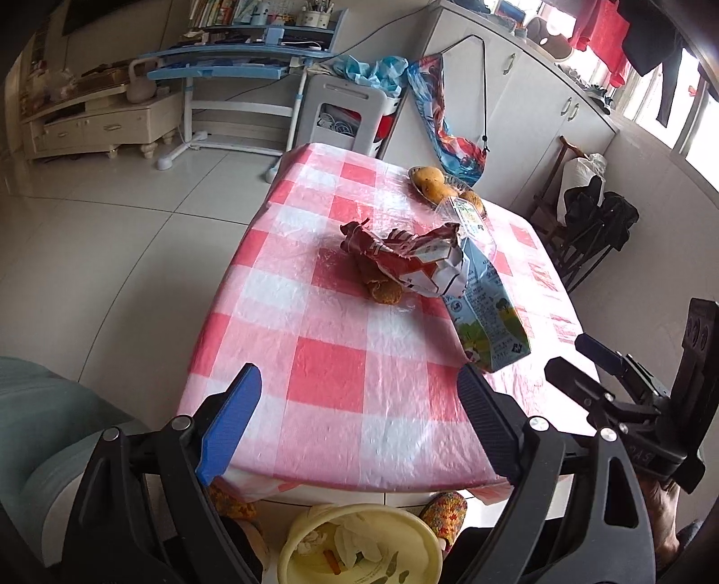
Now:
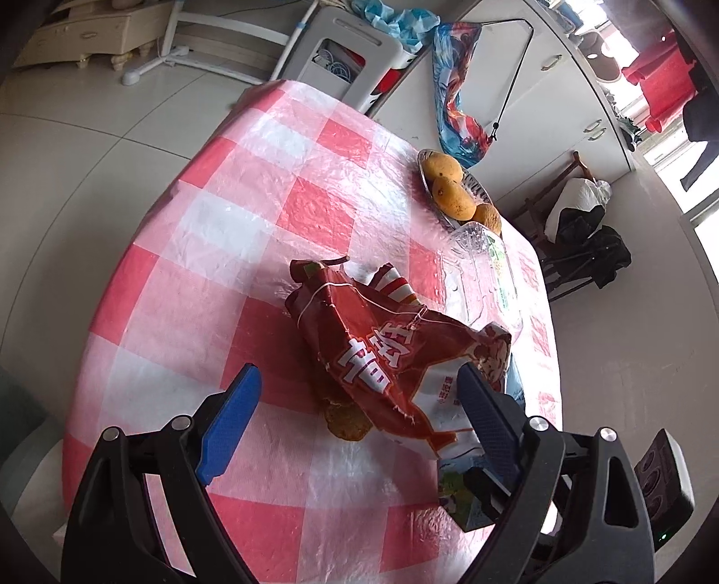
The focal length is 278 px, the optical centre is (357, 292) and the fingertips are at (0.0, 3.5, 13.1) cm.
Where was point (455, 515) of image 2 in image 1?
[480, 362]
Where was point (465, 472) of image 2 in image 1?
[474, 322]
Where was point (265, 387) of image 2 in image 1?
[335, 284]
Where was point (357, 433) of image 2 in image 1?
[391, 302]
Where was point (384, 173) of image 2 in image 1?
[388, 187]
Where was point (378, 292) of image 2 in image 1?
[392, 239]
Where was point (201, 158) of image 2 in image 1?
[277, 191]
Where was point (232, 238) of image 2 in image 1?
[306, 224]
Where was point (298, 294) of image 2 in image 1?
[346, 239]
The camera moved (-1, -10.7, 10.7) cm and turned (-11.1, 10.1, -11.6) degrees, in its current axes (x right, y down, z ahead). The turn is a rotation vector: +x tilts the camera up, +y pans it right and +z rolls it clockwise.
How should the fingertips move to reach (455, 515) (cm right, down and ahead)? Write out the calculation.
Match in image 1: (480, 362)
Lens distortion: too large to triangulate
Depth ≈ 12.2 cm
Right of the camera ≈ 6.0 cm
Down from the camera ≈ 13.8 cm
From the fingertips = (right, down, depth) - fingertips = (6.0, 13.8, 12.2) - (0.0, 3.5, 13.1) = (6.0, 10.3, -0.9) cm
Between the fingers? no
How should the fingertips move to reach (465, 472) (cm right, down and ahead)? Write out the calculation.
Match in image 1: (474, 322)
Lens distortion: too large to triangulate
Depth ≈ 12.5 cm
Right of the camera ≈ 6.2 cm
Down from the camera ≈ 10.3 cm
From the fingertips = (right, down, depth) - fingertips = (6.2, 10.3, 12.5) - (0.0, 3.5, 13.1) = (6.2, 6.8, -0.6) cm
Between the fingers? no
